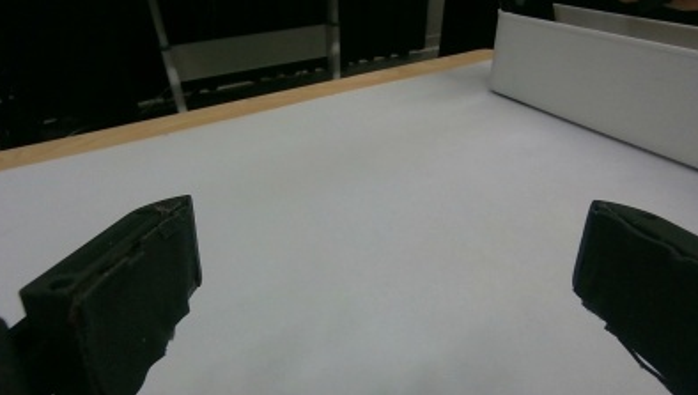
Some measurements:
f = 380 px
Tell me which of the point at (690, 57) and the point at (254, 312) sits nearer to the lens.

Looks like the point at (254, 312).

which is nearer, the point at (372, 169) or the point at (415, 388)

The nearer one is the point at (415, 388).

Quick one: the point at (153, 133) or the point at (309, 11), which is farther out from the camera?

The point at (309, 11) is further away.

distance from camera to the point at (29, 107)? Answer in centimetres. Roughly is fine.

Its depth is about 167cm.

